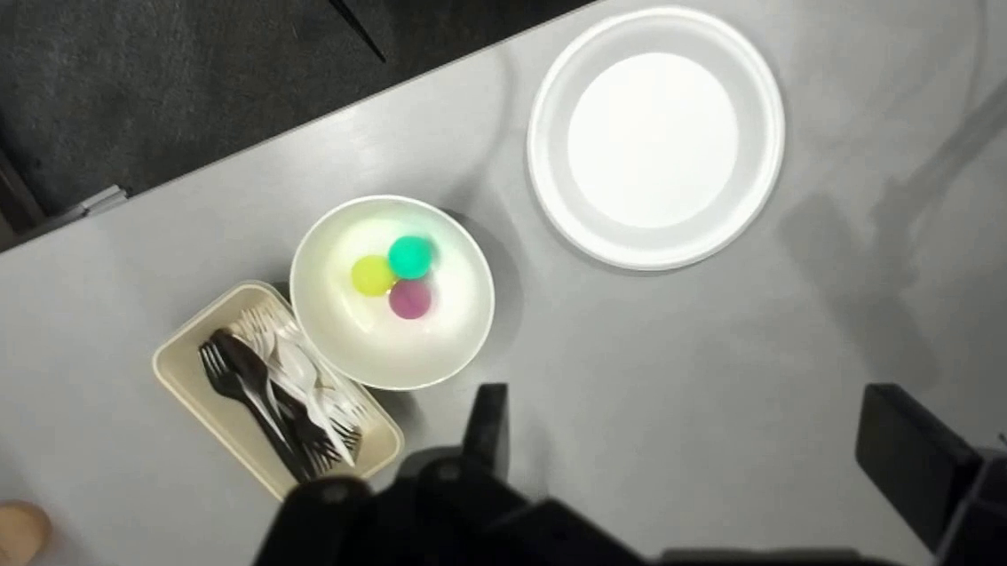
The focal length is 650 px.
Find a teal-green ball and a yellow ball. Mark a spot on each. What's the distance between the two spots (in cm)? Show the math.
Teal-green ball: at (410, 259), depth ≈ 58.5 cm
Yellow ball: at (372, 275), depth ≈ 59.5 cm
Difference in the image plane ≈ 4.0 cm
Depth difference = 59.5 - 58.5 = 1.0 cm
Total distance = √(difference in the image plane² + depth difference²) = √(4.0² + 1.0²) = 4.1 cm
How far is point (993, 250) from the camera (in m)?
0.621
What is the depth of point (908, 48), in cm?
56.9
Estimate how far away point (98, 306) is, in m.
0.648
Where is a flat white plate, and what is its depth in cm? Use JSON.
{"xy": [655, 133], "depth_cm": 58.3}
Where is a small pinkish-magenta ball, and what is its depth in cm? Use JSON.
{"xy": [410, 300], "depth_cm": 59.4}
